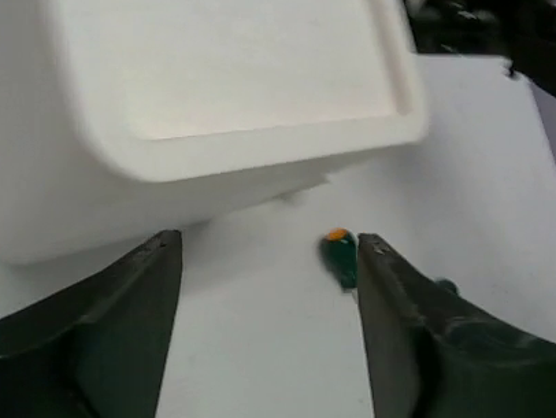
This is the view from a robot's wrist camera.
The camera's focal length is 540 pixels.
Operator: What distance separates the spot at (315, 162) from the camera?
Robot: About 23.9 centimetres.
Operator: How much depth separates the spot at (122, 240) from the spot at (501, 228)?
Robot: My estimate is 27.7 centimetres.
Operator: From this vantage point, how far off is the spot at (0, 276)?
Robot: Depth: 38.6 centimetres.
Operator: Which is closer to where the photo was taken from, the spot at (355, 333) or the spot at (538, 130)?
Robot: The spot at (355, 333), it seems.
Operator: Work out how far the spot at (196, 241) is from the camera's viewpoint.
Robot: Its depth is about 47.2 centimetres.
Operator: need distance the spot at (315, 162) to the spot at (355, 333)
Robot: It's about 34.3 centimetres.
